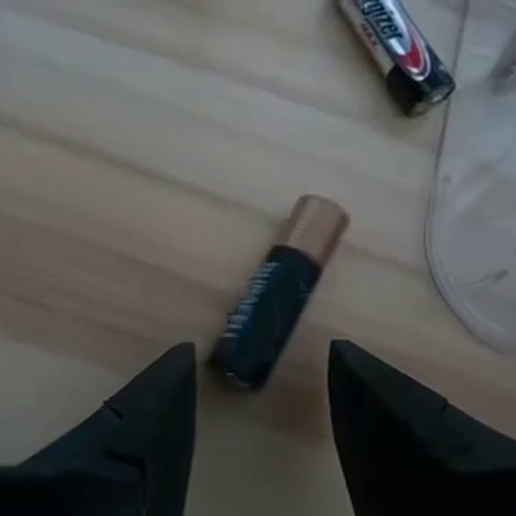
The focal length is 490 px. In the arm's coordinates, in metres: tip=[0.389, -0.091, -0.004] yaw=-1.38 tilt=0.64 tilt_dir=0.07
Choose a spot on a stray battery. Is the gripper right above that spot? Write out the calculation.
Stray battery: at (415, 74)
Spot straight below the gripper: (251, 356)
Offset right in the image ~ 0.049 m
Offset up in the image ~ 0.080 m
Image right, in the arm's axes = (cos(yaw), sin(yaw)) = (cos(-1.38), sin(-1.38)) = (0.190, -0.982)
Image up, in the arm's axes = (-sin(yaw), cos(yaw)) = (0.982, 0.190)
Move = offset right * image right + offset up * image up = 0.049 * (0.190, -0.982) + 0.080 * (0.982, 0.190) = (0.088, -0.033) m
Goal = tip + move = (0.389, -0.091) + (0.088, -0.033) = (0.477, -0.124) m
Distance to move = sqrt(0.088**2 + (-0.033)**2) = 0.094 m
Lined up (within 0.02 m)? 0.094 >= 0.02, so no
